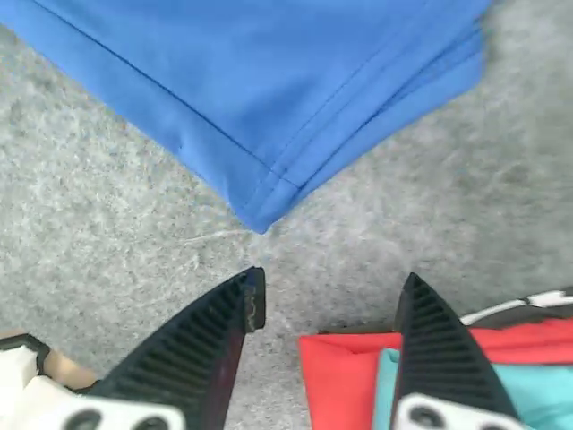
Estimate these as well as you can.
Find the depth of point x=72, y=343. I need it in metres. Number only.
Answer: 0.249
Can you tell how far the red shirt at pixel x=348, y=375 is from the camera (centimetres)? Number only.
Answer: 21.1
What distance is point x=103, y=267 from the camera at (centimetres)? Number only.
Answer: 22.5
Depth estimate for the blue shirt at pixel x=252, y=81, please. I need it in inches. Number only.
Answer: 7.1
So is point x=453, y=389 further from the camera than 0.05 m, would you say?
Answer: Yes.
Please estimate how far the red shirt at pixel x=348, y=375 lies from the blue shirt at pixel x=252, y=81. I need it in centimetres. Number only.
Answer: 15.4
